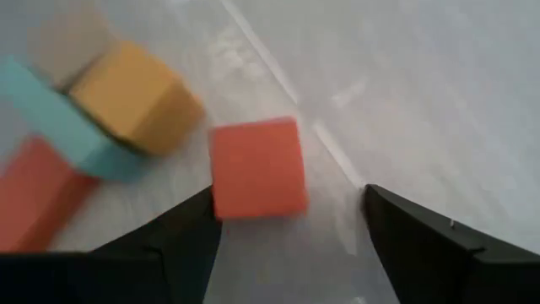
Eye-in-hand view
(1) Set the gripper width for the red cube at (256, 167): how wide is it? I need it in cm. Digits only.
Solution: 2.9
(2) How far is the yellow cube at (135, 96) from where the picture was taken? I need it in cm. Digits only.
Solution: 9.8
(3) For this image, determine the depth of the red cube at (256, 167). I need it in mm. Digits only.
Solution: 87
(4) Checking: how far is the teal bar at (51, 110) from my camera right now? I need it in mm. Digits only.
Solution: 100
